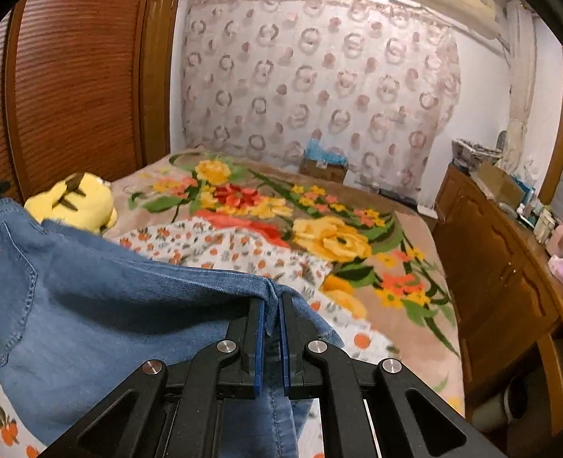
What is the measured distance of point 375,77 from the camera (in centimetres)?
141.8

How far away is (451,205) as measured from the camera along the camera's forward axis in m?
1.48

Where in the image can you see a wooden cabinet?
[507,284]

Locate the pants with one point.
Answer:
(96,304)

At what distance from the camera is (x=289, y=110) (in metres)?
1.71

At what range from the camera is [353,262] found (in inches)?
30.67

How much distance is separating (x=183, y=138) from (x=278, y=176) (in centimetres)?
133.1

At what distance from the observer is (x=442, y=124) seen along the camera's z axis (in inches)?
56.00

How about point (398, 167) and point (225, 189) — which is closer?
point (225, 189)

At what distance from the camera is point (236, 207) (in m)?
0.96

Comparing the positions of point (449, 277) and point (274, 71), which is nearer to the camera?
point (449, 277)

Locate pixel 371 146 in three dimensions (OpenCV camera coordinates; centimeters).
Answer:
(68.7, -62.8, 169.0)

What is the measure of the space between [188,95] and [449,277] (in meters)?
2.46

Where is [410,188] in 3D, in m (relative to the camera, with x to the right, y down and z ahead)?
(1.027, -0.332, 1.737)

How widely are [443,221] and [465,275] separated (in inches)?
22.01

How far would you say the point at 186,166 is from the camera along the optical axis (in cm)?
113.8

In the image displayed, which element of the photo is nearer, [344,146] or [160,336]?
[160,336]

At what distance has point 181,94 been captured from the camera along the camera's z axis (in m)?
1.79

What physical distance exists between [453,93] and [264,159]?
165.4 cm
